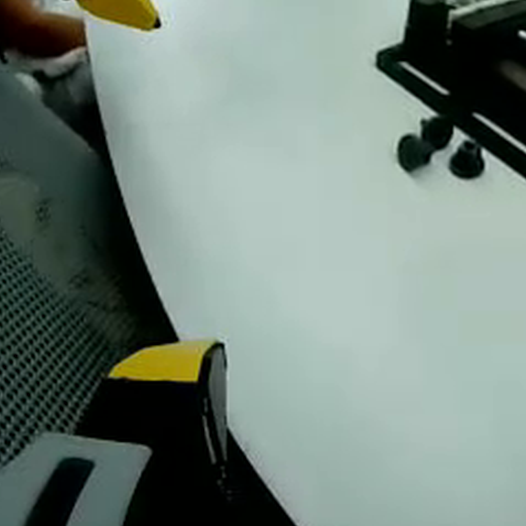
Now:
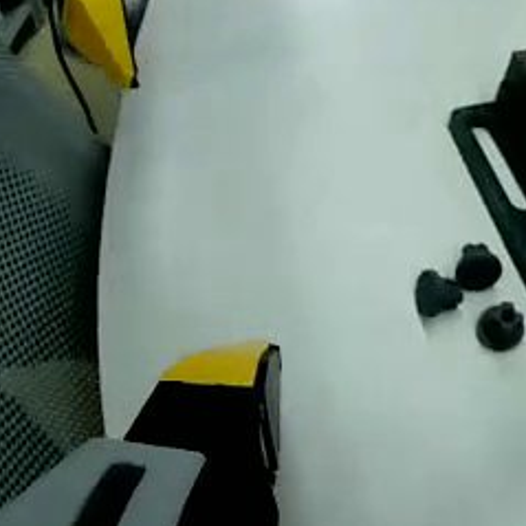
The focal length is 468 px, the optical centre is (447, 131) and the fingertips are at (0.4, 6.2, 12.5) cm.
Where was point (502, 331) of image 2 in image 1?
[471, 161]
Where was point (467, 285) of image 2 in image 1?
[433, 143]
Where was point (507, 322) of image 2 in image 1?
[472, 155]
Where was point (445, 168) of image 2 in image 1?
[382, 90]
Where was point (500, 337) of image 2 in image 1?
[470, 167]
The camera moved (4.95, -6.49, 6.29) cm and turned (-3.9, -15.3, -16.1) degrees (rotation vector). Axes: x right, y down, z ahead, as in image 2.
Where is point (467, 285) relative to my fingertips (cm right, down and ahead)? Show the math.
Match in image 1: (433, 143)
Lens distortion: small
Corrected for the turn = (433, 143) rotated by (3.9, 15.3, 16.1) degrees = (560, 125)
Disparity in y = 125 - 285 = -160 px
Pixels from centre = 125 - 131 = -6 px
Depth = (focal length * move down - pixels from centre * move ahead) / disparity = (468 * (-6.49) - (-6) * 6.29) / (-160) = (-3037.32 - (-37.74)) / (-160) = -2999.58 / (-160) = 18.7 cm
Right of the camera ~ 0.8 cm
Down from the camera ~ 6.4 cm
Offset = (right, down, depth) - fingertips = (0.8, 6.4, 18.7) - (0.4, 6.2, 12.5) = (0.4, 0.2, 6.2) cm
Between the fingers? no
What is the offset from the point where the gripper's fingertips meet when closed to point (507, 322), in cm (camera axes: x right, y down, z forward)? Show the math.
Match in image 1: (472, 155)
Lens distortion: too large to triangulate
Estimated depth ~ 16.5 cm
Right of the camera ~ 2.3 cm
Down from the camera ~ 7.2 cm
Offset = (right, down, depth) - fingertips = (2.3, 7.2, 16.5) - (0.4, 6.2, 12.5) = (1.9, 1.0, 4.0) cm
Between the fingers? no
